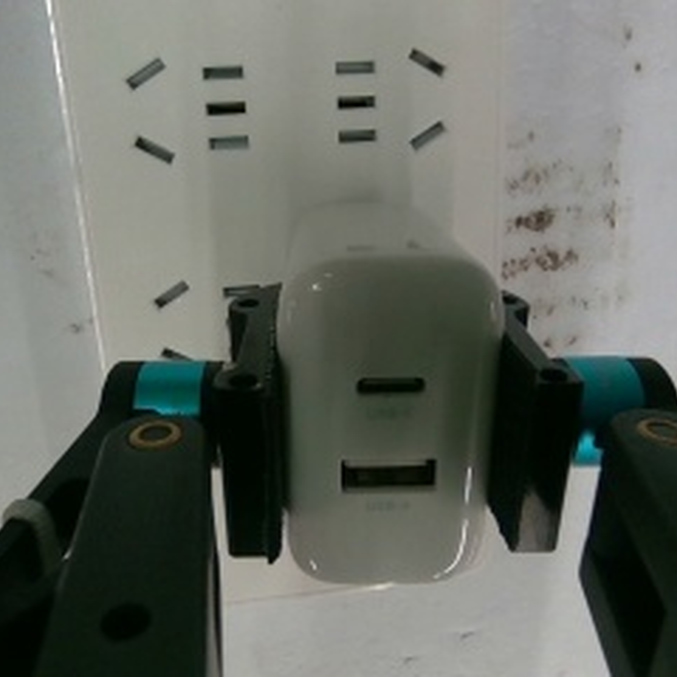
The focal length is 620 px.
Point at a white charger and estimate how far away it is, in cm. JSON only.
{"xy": [390, 322], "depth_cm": 8.6}
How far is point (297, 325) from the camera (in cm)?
8.7
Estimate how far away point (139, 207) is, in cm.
11.9
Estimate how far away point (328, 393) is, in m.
0.089
